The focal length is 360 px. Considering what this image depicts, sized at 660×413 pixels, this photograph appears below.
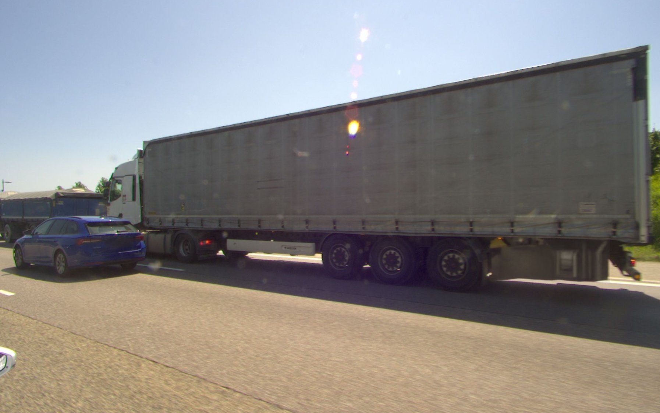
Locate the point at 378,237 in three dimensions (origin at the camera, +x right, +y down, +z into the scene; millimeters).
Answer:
(1115, 676, 8246)

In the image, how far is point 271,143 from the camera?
31.3 ft

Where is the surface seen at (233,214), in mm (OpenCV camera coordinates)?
(-2755, 231, 10304)

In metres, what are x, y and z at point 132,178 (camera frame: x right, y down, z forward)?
(-7.20, -0.98, 13.34)

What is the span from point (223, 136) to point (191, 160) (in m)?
1.51

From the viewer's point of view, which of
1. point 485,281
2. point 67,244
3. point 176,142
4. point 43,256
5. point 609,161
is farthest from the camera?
point 176,142

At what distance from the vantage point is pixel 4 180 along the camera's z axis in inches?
2059

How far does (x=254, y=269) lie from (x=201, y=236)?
234 cm

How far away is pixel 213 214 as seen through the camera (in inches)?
422

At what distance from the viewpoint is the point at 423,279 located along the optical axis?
335 inches

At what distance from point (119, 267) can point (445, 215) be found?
9.13m

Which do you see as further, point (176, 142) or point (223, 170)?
point (176, 142)

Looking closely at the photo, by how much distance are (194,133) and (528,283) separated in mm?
10044

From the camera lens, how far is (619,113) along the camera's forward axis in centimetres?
560

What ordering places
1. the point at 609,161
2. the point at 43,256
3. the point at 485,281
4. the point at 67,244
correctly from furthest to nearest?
the point at 43,256, the point at 67,244, the point at 485,281, the point at 609,161

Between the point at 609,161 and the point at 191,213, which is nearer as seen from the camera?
the point at 609,161

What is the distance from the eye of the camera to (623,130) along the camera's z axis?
559 cm

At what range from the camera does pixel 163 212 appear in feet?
39.8

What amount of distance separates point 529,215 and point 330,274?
4.69 meters

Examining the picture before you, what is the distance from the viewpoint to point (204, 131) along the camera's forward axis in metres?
11.0

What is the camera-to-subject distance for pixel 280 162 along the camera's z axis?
9.36m

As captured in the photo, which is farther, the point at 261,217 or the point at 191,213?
the point at 191,213

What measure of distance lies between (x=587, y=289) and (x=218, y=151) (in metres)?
9.71
